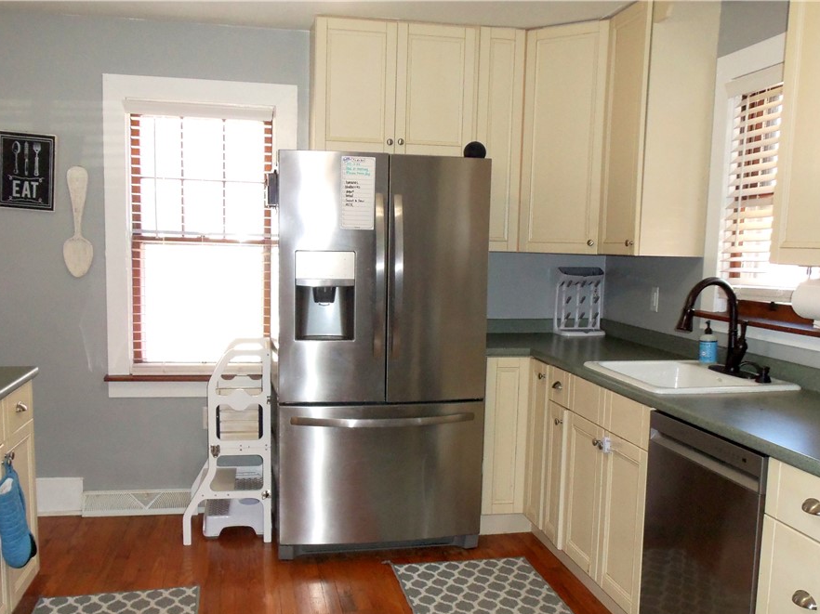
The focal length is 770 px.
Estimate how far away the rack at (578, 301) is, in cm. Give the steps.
Opposite edges: (577, 266), (577, 336)
Real span: about 38.0 cm
Span in pixels = 336 - 266 = 70 px
Distance = focal length * real span / span in pixels = 770 * 38.0 / 70 = 418.0 cm
